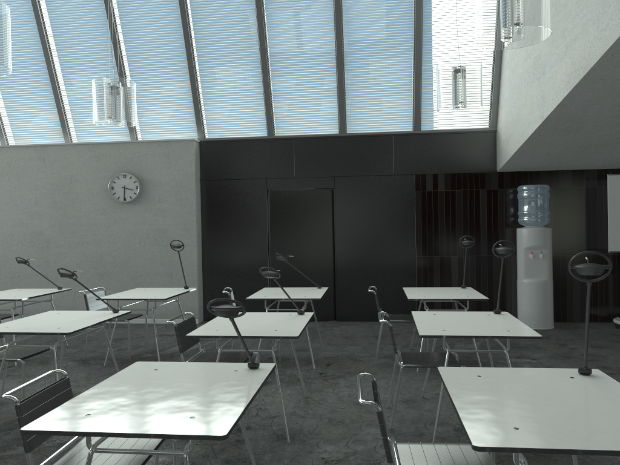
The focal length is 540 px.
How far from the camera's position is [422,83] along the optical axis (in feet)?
22.9

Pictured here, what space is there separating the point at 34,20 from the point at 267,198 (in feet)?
12.9

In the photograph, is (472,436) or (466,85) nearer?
(472,436)

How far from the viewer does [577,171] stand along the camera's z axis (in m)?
6.94

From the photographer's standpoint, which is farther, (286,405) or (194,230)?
(194,230)

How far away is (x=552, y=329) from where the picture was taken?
21.6ft

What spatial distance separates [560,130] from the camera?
5.43m

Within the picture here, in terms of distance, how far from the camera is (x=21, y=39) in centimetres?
734

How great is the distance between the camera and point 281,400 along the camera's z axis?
3.30 meters

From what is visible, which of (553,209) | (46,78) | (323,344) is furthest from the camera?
(46,78)

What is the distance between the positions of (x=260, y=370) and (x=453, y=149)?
5413 mm

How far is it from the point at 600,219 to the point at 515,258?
1170 millimetres

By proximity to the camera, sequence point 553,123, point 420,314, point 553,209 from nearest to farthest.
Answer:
point 420,314, point 553,123, point 553,209

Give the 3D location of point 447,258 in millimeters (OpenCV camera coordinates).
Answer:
(1831, 342, 7136)

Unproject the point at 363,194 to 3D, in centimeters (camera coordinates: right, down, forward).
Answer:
(73, -51, 727)

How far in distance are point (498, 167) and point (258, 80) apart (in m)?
3.37

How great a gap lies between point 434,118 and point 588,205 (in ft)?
7.47

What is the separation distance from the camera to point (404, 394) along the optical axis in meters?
4.16

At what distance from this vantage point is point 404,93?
7.08 metres

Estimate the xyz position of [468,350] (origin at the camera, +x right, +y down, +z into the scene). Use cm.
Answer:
(97, 72, 329)

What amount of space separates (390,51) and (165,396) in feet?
19.3

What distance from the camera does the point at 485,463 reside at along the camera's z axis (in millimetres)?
2038
